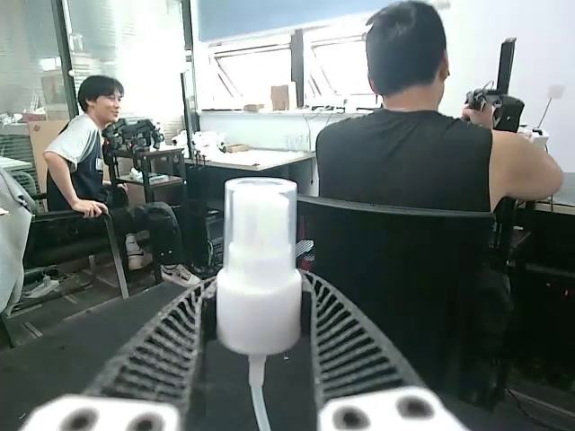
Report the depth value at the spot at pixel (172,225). The depth is 210.8 cm.
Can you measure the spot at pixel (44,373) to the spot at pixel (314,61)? Best guess: 221.8 cm.
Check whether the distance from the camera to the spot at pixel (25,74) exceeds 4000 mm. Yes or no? No.
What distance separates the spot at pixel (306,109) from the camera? 246.6 cm.
